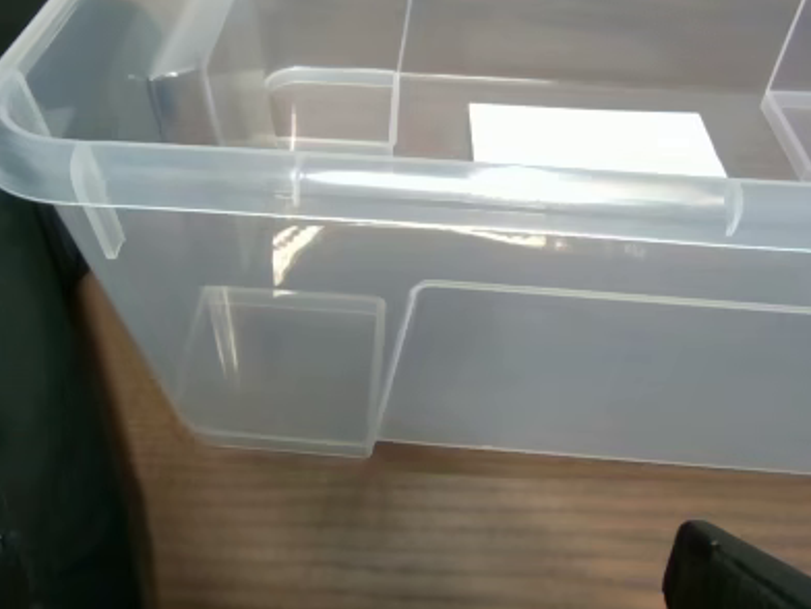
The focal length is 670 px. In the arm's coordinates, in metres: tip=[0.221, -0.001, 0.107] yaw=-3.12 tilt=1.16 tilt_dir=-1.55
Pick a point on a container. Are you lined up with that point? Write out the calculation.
Container: at (536, 199)
Going straight down, the gripper lands: below the image
Offset right in the image ≈ 0.036 m
Offset up in the image ≈ 0.055 m
Image right, in the arm's axes = (cos(yaw), sin(yaw)) = (cos(-3.12), sin(-3.12)) = (-1.000, -0.022)
Image up, in the arm's axes = (-sin(yaw), cos(yaw)) = (0.022, -1.000)
Move = offset right · image right + offset up · image up = 0.036 · (-1.000, -0.022) + 0.055 · (0.022, -1.000) = (-0.035, -0.056) m
Target = tip + move = (0.221, -0.001) + (-0.035, -0.056) = (0.186, -0.057) m
Length of the move = √((-0.035)² + (-0.056)²) = 0.066 m
Lined up (within 0.02 m)? 0.066 ≥ 0.02, so no
